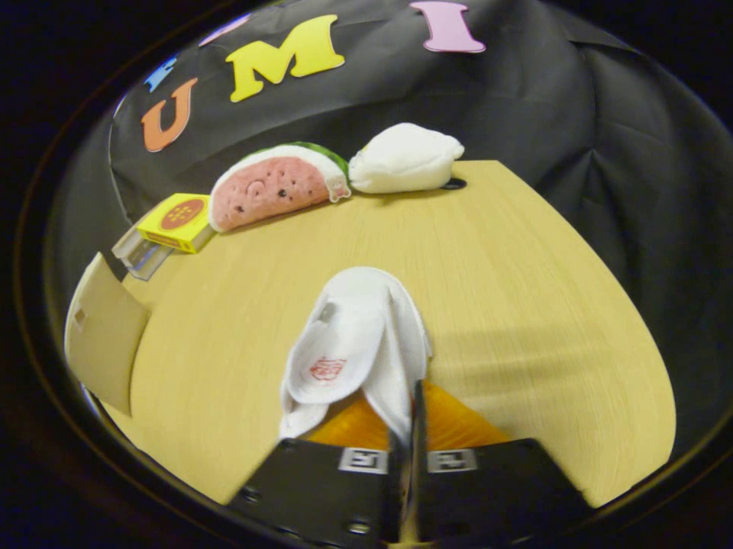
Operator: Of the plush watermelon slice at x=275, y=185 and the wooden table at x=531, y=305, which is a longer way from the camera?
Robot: the plush watermelon slice
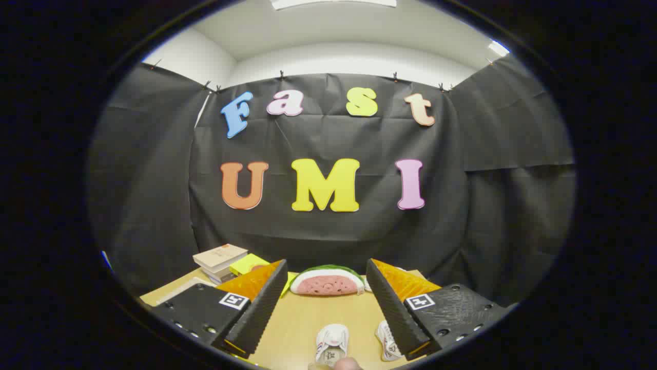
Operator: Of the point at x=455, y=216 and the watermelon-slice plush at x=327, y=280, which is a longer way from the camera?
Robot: the point at x=455, y=216
